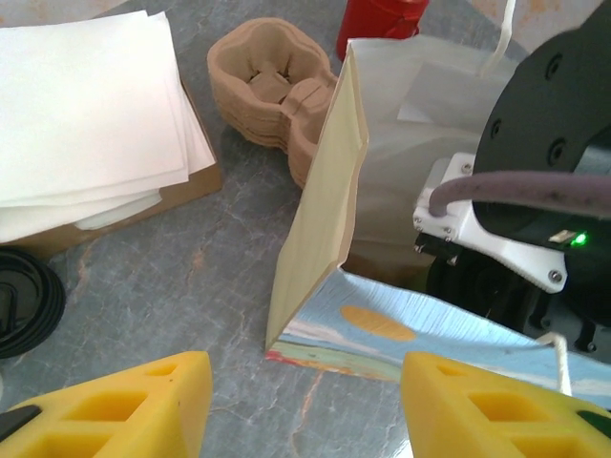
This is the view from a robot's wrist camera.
Input: An arm moving in from the image's left side grabs the first object it reaches horizontally. Which is it, the red cup at column 382, row 19 or the black lid at column 24, row 301?
Output: the black lid
Input: In the camera image, the black lid at column 24, row 301 is present on which side of the red cup at column 382, row 19: right or left?
Output: left
